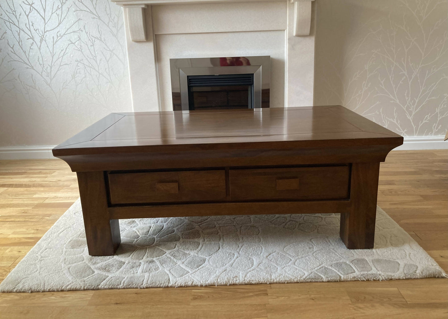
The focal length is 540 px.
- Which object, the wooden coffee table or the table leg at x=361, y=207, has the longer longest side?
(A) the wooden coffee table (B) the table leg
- A
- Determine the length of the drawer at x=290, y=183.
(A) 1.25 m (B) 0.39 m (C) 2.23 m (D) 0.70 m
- B
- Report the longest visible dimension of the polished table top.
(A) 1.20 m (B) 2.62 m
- A
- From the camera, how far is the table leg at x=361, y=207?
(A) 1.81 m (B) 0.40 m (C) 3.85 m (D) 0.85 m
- A
